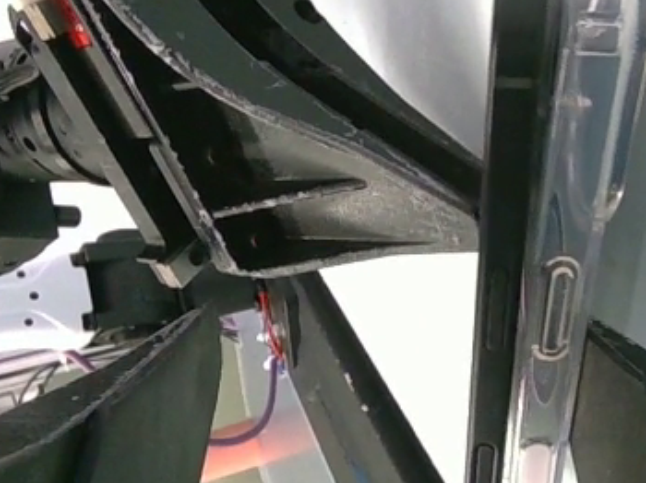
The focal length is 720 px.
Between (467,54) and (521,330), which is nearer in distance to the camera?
(521,330)

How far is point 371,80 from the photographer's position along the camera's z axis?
198mm

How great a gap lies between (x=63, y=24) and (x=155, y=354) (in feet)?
0.368

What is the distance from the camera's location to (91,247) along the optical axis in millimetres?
546

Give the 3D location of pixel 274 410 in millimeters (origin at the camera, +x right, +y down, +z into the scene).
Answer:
(-51, 180, 781)

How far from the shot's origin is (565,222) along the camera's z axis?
0.337ft

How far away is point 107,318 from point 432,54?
0.382 meters

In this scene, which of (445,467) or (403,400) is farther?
(403,400)

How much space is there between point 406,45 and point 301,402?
0.380 m

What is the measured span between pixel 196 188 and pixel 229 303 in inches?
15.55

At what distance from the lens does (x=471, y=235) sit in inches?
7.23

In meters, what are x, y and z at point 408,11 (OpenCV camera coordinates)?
(0.029, -0.077, 0.239)

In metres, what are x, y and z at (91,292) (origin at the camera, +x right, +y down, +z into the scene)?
(-0.166, 0.037, 0.539)

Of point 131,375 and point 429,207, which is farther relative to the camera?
point 429,207

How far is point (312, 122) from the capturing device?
18.2cm

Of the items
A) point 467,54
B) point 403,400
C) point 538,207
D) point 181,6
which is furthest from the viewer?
point 403,400

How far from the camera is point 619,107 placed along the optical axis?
3.70 inches

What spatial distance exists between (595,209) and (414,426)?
9.43 inches

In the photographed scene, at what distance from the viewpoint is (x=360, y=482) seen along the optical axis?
0.433 m

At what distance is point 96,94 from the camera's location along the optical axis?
0.203 meters

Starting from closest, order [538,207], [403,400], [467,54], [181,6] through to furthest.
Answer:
[538,207], [181,6], [467,54], [403,400]

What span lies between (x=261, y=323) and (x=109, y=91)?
536 mm

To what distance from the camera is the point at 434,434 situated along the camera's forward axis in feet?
0.986
